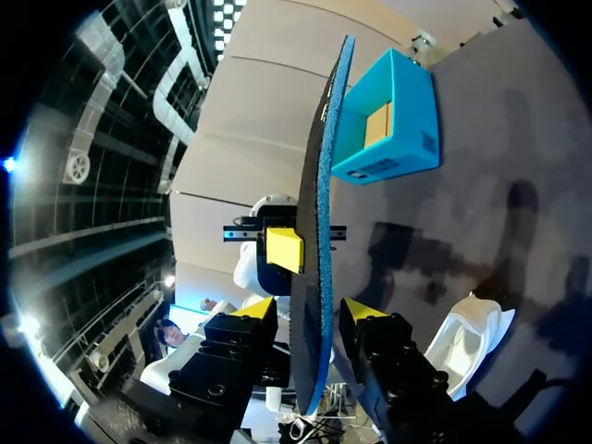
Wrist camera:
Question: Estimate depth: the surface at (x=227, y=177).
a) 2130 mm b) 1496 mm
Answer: b

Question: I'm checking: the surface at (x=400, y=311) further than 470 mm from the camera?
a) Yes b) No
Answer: b

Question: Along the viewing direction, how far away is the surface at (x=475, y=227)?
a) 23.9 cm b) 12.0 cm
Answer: a

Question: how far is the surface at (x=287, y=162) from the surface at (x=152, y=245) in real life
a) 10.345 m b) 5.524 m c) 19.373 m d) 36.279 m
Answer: b

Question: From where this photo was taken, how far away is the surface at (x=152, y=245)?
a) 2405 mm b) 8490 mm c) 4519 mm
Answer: c

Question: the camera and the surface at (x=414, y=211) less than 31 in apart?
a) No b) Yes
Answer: b

